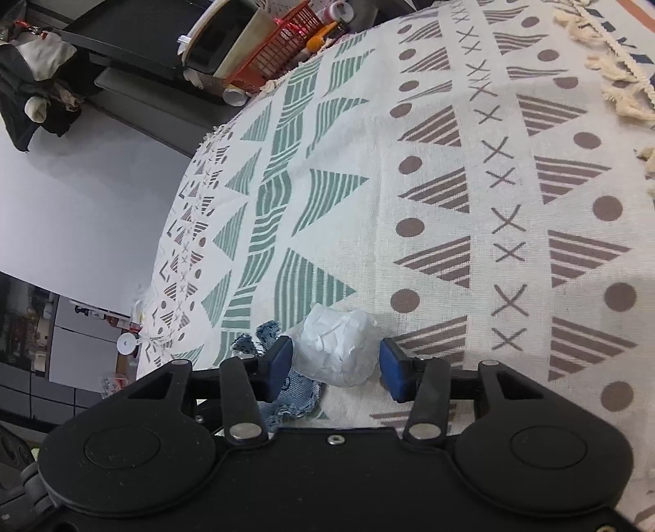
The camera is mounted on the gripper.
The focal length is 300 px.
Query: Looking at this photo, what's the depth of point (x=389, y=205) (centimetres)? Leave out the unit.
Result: 19.7
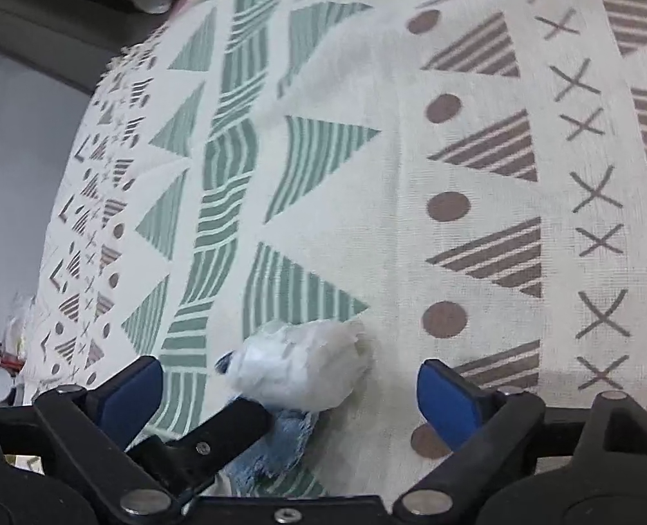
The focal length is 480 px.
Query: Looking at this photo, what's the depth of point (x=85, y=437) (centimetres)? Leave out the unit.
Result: 7.0
